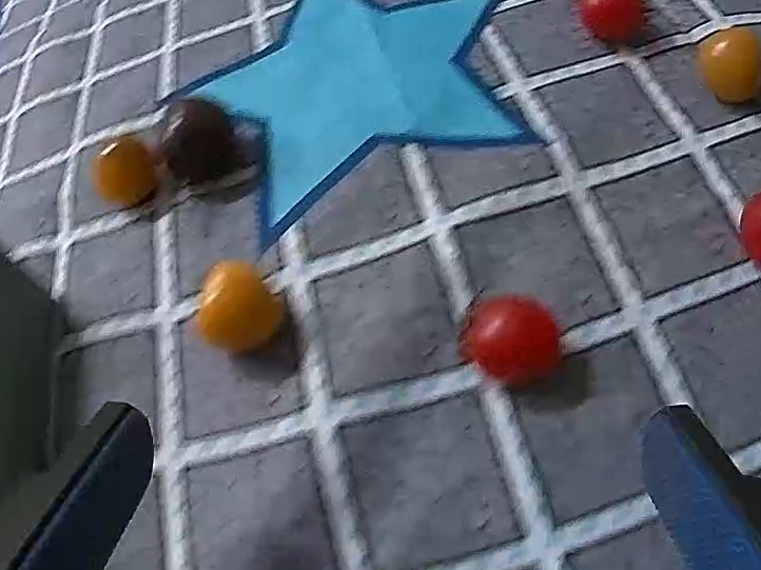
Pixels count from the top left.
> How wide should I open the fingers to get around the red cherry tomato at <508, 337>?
Approx. 0.9 inches
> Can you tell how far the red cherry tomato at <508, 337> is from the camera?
Approx. 5.3 inches
